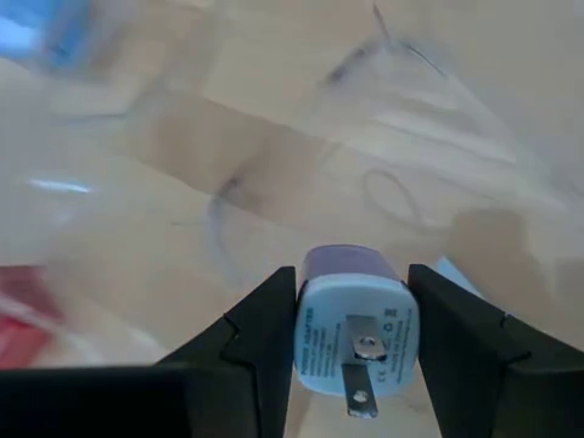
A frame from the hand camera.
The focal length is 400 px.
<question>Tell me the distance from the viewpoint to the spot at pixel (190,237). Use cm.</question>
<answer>Roughly 22.3 cm.</answer>
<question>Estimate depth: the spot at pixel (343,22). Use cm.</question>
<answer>Roughly 18.9 cm.</answer>
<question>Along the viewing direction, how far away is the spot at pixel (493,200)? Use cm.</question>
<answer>Roughly 15.7 cm.</answer>
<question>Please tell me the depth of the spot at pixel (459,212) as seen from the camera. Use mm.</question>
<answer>Roughly 163 mm.</answer>
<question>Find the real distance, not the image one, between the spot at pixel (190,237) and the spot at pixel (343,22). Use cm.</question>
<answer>Roughly 13.7 cm.</answer>
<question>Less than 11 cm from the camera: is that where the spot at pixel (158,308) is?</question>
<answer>No.</answer>
